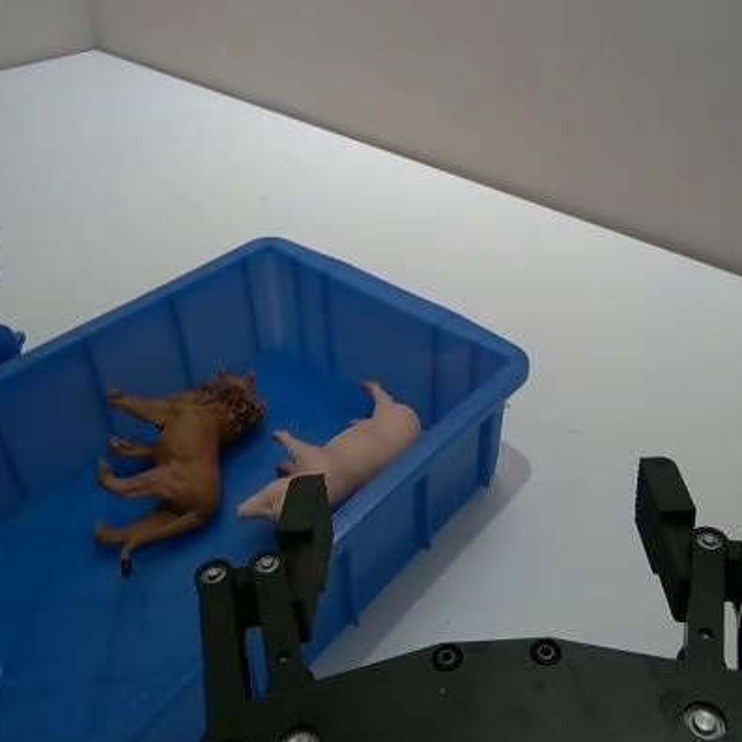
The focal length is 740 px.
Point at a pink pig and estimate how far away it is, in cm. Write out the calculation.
Location: (376, 440)
Endpoints: (238, 507), (411, 411)
Apparent size = √((411 − 238)² + (507 − 411)²) = 198 px
Physical size ≈ 8.9 cm
Distance from the camera = focal length × physical size ÷ apparent size = 740 × 8.9 ÷ 198 = 33.3 cm
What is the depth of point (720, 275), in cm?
53.4
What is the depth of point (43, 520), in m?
0.332
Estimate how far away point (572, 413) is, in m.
0.411
